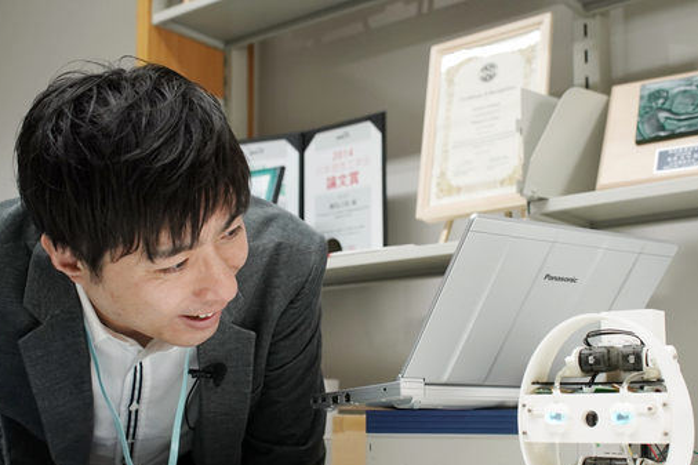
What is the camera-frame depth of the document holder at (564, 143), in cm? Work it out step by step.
Edge pixels: (571, 87), (571, 194)
Real span across the view: about 18.5 cm
Apparent span = 194 - 87 = 107 px
Focal length: about 840 px
Distance from the camera = focal length * real span / apparent span = 840 * 18.5 / 107 = 145.2 cm
